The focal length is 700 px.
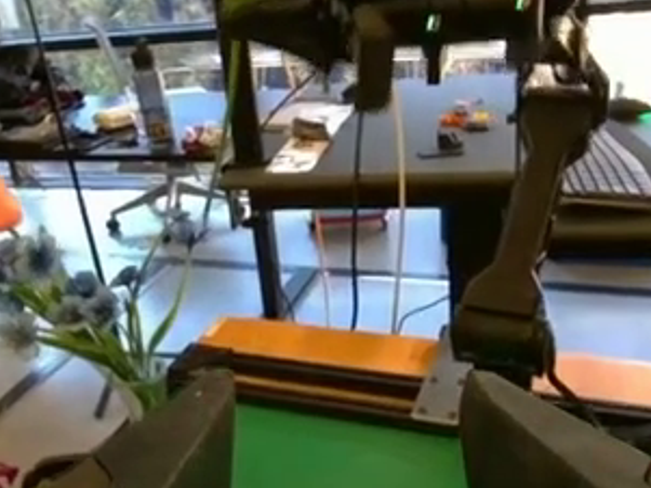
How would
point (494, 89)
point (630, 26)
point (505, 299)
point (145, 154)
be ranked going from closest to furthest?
point (505, 299) → point (494, 89) → point (145, 154) → point (630, 26)

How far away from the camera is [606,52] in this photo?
3056mm

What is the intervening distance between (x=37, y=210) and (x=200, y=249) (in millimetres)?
1203

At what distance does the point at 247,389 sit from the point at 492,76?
0.924 metres

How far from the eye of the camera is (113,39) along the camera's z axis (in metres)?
3.667

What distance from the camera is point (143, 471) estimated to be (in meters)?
0.069

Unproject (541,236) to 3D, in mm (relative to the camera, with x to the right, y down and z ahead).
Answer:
(202, -6, 671)

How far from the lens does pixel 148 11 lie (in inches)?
141.22

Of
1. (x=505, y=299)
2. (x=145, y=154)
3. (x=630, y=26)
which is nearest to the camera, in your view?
(x=505, y=299)

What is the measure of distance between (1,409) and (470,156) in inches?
75.93

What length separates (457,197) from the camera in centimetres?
99.4

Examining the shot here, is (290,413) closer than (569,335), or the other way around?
(290,413)

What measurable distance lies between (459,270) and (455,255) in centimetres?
2.4

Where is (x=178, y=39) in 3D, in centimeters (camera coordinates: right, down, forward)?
(-75.2, -103.5, 358.2)

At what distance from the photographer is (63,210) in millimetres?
3829

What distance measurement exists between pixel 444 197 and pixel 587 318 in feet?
5.247

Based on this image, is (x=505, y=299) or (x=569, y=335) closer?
(x=505, y=299)

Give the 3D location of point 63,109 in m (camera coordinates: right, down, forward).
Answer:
(-0.958, -0.493, 2.537)

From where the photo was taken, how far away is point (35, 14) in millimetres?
3613

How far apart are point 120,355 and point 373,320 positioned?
1903 millimetres

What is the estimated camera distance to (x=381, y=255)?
9.413 ft

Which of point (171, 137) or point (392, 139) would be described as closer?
point (392, 139)

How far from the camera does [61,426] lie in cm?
217.7
